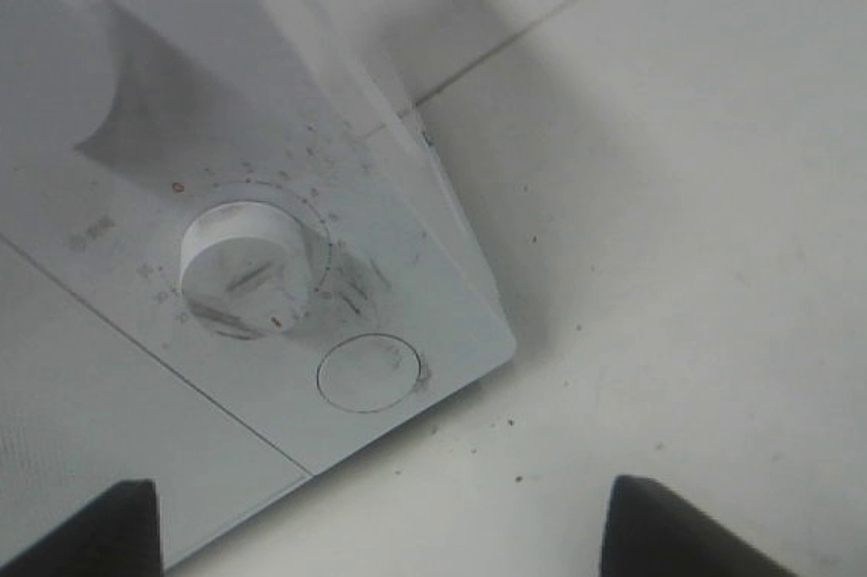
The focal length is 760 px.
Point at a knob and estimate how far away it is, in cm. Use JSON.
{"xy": [246, 270], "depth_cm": 20.5}
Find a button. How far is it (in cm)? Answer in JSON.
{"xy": [371, 373], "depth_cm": 25.9}
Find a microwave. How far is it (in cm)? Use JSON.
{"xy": [29, 411], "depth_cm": 24.7}
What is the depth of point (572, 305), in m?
0.29
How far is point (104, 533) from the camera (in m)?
0.10
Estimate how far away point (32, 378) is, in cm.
23.9
